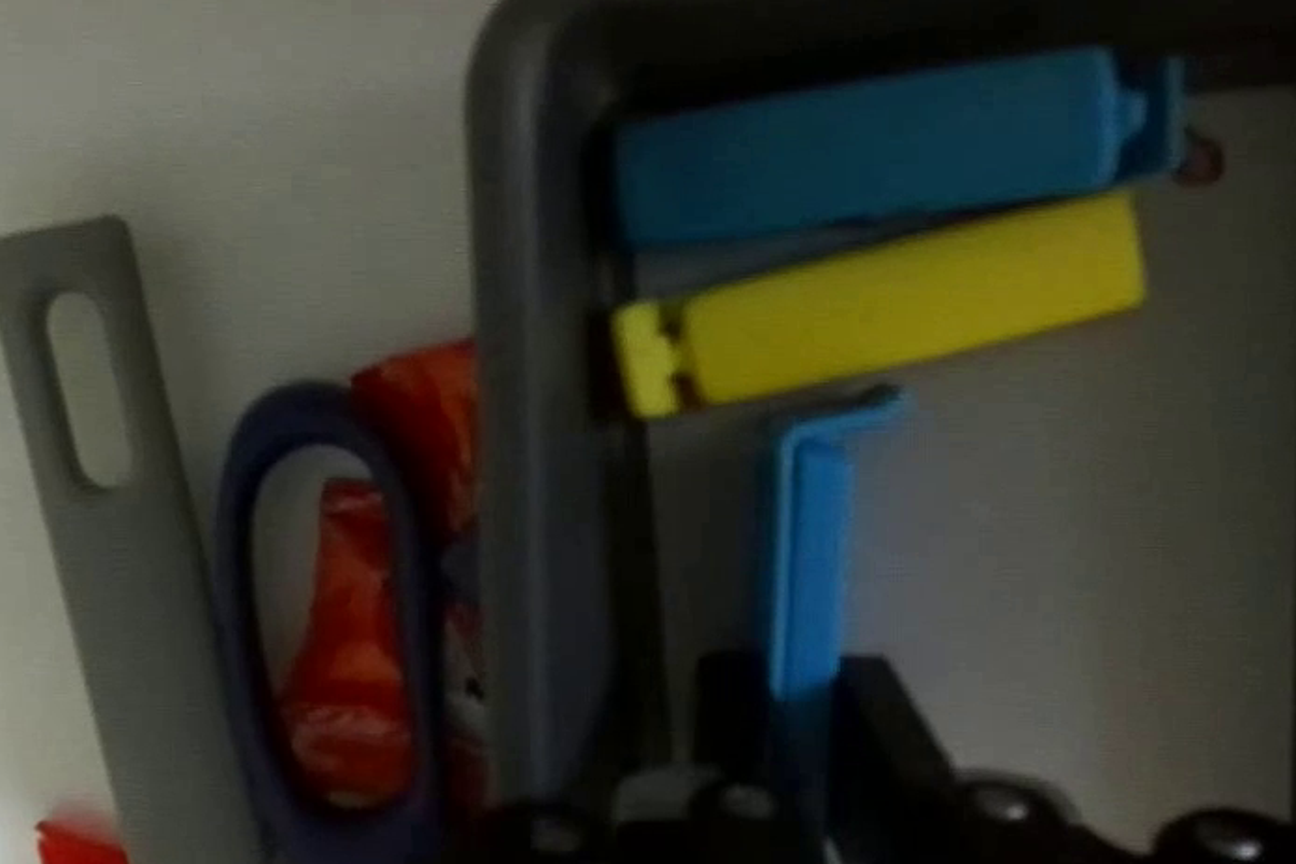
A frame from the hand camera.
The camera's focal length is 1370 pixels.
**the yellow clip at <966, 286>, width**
1.4 cm.

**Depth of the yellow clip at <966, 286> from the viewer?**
16.1 cm.

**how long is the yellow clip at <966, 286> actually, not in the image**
6.2 cm.

